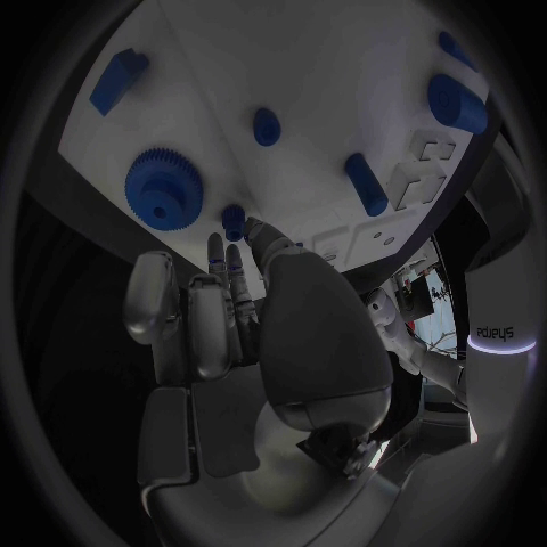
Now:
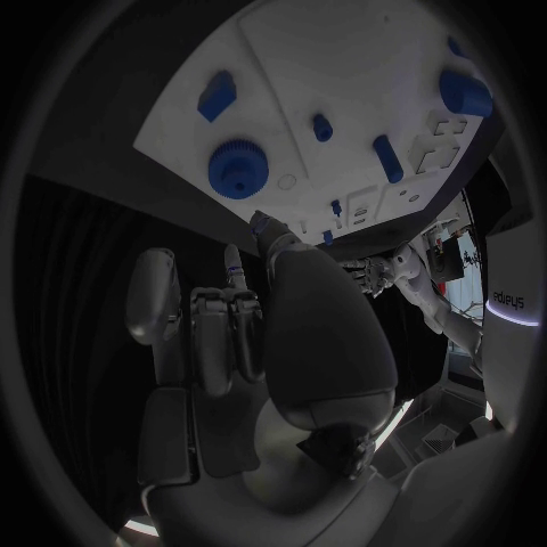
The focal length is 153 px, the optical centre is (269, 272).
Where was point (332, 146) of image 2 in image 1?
[286, 163]
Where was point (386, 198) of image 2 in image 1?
[358, 242]
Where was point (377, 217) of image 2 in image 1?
[348, 262]
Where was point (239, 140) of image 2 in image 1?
[161, 150]
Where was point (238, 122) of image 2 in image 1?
[159, 124]
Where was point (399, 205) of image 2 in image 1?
[372, 250]
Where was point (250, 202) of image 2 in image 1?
[183, 236]
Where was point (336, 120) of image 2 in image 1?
[288, 122]
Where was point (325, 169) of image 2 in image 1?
[278, 198]
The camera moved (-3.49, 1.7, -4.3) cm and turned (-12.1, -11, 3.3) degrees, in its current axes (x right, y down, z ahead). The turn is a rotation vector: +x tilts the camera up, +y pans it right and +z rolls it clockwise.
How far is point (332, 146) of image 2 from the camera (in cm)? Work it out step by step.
In image 1: (286, 163)
Lens distortion: too large to triangulate
Depth: about 11.7 cm
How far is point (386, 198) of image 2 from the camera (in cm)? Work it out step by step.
In image 1: (358, 242)
Lens distortion: too large to triangulate
Depth: about 21.1 cm
